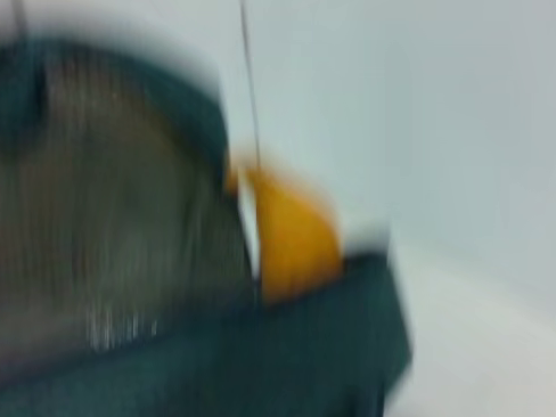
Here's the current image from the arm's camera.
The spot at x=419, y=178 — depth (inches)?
20.5 inches
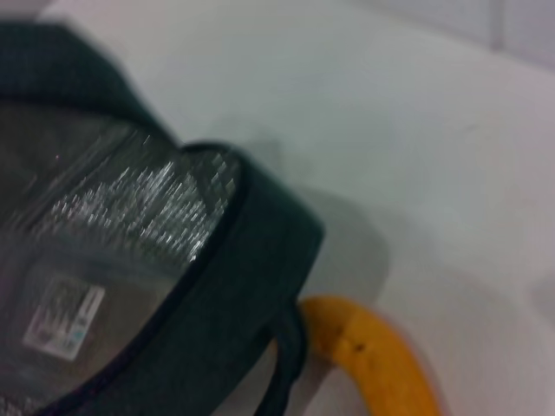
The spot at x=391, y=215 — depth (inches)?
13.3 inches
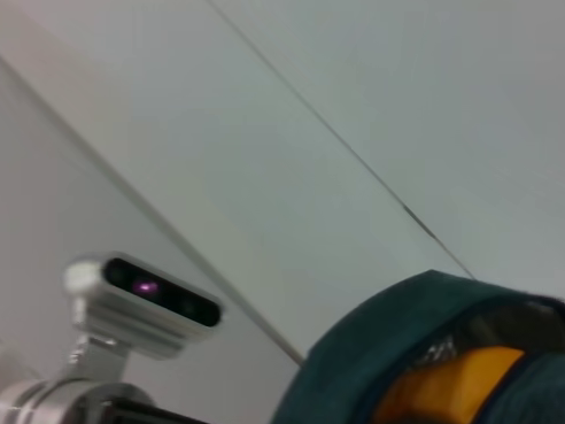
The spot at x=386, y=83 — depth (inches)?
20.8 inches
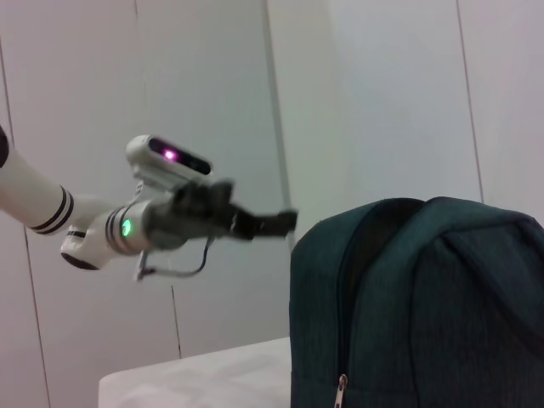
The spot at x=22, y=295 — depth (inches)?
50.8 inches
